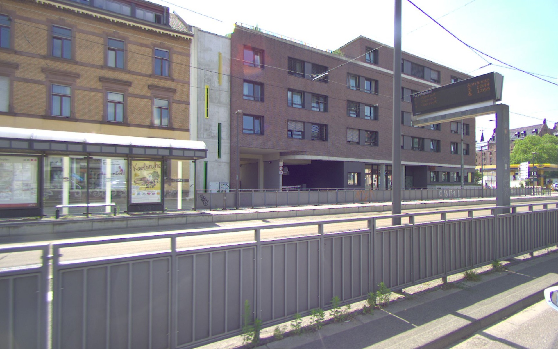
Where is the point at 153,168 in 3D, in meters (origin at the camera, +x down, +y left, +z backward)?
(-0.33, 5.48, -12.32)

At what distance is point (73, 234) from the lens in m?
8.74

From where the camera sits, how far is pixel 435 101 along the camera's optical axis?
19.8 feet

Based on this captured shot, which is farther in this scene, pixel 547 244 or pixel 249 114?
pixel 249 114

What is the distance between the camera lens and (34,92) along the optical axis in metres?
17.9

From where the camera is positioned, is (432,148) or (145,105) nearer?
(145,105)

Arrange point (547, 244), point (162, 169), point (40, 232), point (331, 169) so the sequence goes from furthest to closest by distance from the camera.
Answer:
point (331, 169) > point (162, 169) > point (40, 232) > point (547, 244)

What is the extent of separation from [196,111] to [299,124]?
999cm

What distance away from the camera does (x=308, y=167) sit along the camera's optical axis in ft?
120

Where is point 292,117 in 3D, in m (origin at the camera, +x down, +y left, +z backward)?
(-5.51, -1.12, -27.59)

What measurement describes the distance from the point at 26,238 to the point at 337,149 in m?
26.3

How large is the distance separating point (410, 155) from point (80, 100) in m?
34.8

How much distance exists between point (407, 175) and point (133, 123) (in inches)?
1379

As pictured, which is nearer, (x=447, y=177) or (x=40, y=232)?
(x=40, y=232)

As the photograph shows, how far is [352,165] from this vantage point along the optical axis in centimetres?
3162

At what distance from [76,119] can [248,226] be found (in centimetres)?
1605

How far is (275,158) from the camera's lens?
1176 inches

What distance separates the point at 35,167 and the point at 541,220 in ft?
48.5

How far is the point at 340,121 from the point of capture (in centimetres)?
3062

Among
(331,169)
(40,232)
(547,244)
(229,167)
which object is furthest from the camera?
(331,169)

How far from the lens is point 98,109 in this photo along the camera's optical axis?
19591 mm

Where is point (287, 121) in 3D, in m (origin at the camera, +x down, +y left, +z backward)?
(-5.12, -0.61, -27.67)

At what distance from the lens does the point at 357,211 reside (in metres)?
14.8
